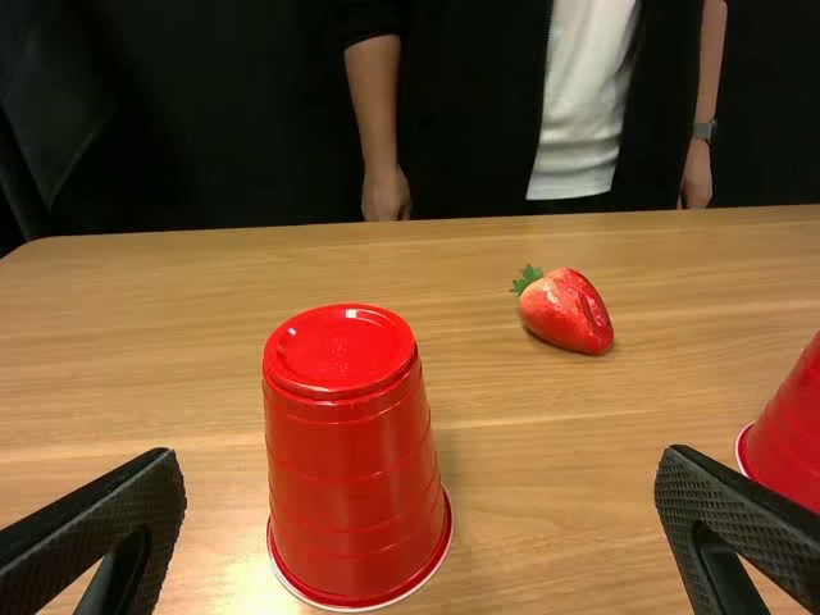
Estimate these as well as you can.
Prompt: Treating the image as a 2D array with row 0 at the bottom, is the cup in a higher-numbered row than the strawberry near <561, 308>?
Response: No.

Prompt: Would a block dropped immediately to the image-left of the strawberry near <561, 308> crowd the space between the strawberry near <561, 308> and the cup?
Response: Yes.

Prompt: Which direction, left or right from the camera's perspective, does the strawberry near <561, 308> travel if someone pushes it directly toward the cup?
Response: Left.

